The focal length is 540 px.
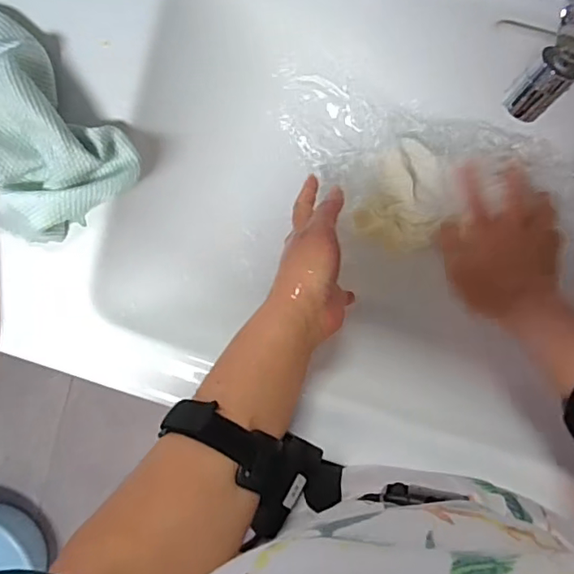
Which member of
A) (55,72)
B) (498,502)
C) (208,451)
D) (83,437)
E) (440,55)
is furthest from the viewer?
(83,437)

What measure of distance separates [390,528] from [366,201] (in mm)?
343

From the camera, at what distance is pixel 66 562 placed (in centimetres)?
29.5

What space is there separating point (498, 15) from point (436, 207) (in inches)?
6.93

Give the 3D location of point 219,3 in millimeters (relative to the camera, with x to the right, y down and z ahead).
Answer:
(-58, -248, 459)

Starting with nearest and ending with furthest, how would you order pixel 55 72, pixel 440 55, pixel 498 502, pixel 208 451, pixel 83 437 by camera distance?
pixel 208 451
pixel 498 502
pixel 55 72
pixel 440 55
pixel 83 437

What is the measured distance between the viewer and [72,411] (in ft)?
4.623

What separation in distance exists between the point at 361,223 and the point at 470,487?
0.839ft

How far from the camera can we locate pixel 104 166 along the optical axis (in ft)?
1.459

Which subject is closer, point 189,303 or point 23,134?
point 23,134

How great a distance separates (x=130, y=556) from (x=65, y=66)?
373mm

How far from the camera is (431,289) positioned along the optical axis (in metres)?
0.513

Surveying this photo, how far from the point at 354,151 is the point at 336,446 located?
11.16 inches

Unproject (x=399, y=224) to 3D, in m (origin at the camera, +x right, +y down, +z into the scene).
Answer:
(0.113, -0.064, 0.528)

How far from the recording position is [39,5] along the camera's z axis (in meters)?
0.448

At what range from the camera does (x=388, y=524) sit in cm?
24.8

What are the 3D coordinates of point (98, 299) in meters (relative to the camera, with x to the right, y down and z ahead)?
(-0.164, 0.009, 0.476)

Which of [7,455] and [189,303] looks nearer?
[189,303]

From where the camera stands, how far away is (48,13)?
1.468 ft

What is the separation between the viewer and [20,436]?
1.449 m

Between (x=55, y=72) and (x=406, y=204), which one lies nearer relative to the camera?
(x=55, y=72)

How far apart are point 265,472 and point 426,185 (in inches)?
12.15

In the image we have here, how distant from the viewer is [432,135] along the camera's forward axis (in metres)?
0.517
